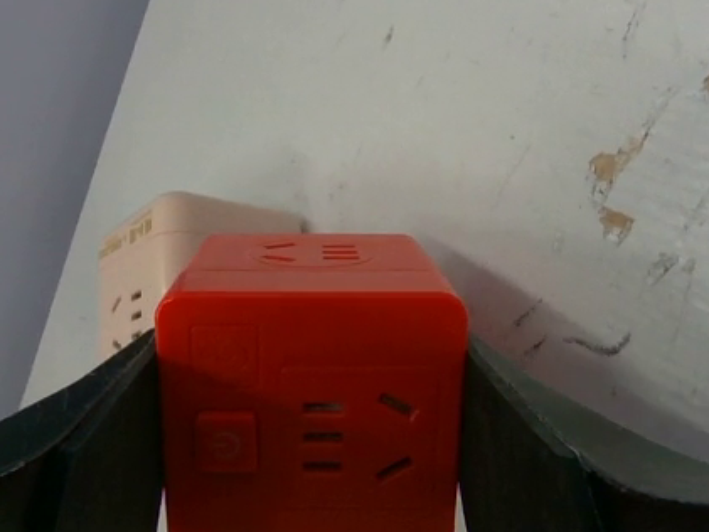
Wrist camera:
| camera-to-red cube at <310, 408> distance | 0.124 m |
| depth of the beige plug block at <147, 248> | 0.198 m |
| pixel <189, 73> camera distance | 0.311 m |
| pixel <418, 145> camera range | 0.200 m |
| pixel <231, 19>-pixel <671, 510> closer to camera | Pixel <671, 510> |
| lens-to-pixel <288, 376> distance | 0.123 m |
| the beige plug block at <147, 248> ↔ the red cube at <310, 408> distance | 0.097 m |
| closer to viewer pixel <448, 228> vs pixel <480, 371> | Pixel <480, 371> |
